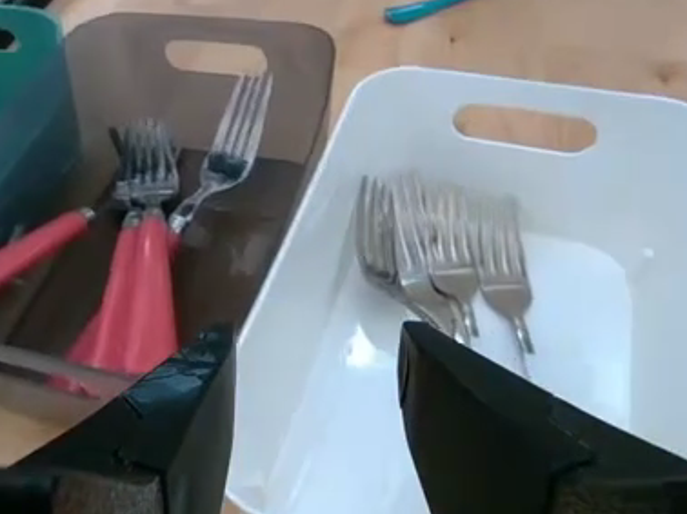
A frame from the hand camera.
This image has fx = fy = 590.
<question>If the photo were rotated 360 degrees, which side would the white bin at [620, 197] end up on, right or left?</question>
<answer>right</answer>
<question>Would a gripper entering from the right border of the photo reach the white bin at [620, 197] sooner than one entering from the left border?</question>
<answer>yes</answer>
